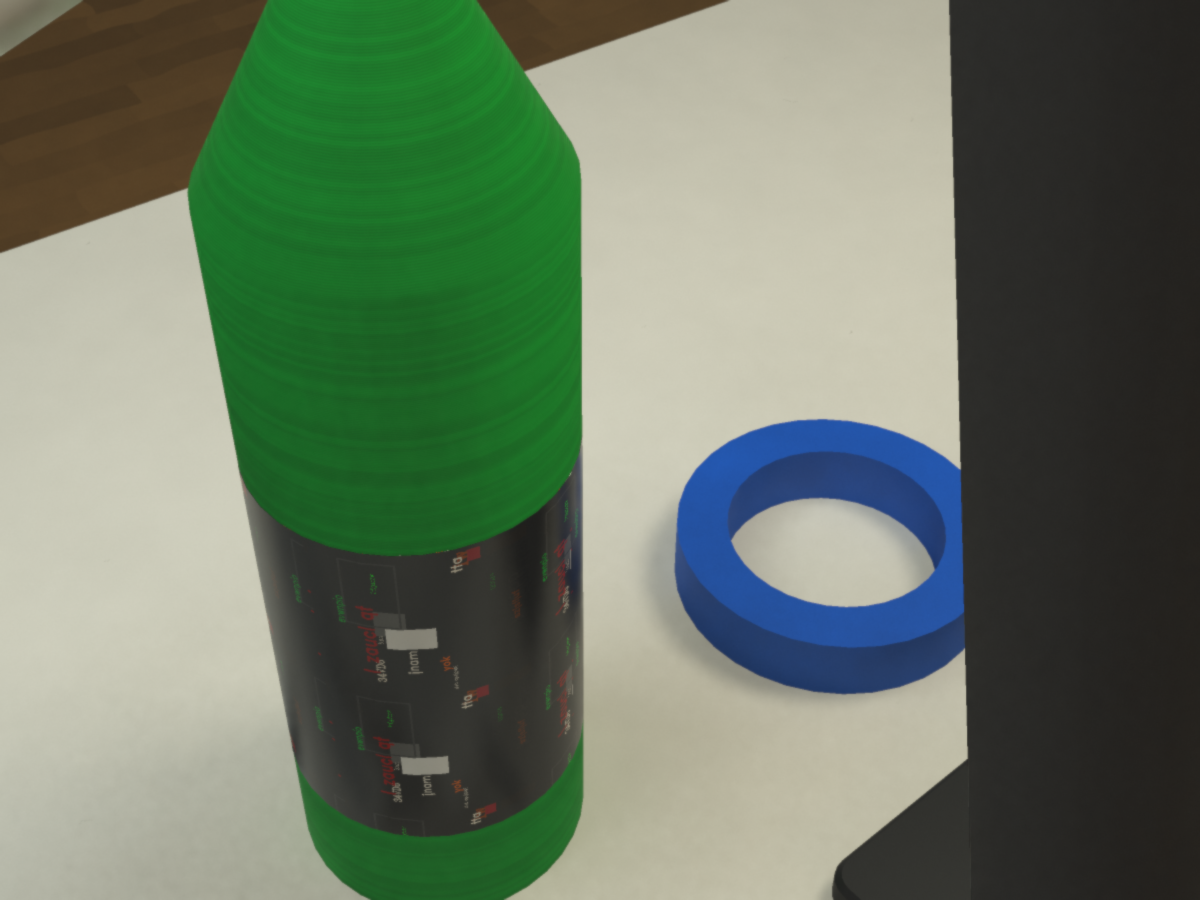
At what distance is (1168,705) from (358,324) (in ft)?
0.700

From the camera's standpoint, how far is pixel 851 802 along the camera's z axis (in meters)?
0.541

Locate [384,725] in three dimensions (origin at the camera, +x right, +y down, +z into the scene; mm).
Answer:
(-57, 73, 450)

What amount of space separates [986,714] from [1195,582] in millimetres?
40

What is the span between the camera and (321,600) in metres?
0.424

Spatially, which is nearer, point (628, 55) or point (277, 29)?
point (277, 29)

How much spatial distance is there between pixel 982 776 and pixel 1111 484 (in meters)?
0.060

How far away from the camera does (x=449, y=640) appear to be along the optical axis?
1.405 ft

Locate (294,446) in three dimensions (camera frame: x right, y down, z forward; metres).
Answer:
(-0.069, -0.001, 0.389)

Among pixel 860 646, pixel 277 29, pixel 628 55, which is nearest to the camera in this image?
pixel 277 29

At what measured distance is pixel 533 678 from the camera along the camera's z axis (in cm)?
45.6

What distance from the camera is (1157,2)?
0.136 m

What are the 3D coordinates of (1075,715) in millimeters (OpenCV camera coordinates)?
(53, 29, 190)

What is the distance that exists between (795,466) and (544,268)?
274 millimetres

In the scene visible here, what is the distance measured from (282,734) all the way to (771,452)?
20.1 centimetres

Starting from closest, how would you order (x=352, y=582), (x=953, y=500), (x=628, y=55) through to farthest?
1. (x=352, y=582)
2. (x=953, y=500)
3. (x=628, y=55)

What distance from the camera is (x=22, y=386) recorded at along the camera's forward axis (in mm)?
686

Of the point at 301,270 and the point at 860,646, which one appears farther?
the point at 860,646

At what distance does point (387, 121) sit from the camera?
344mm

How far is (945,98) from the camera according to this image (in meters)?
0.849

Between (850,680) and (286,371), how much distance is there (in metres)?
0.264

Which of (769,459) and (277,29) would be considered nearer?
(277,29)

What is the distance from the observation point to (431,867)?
1.622ft
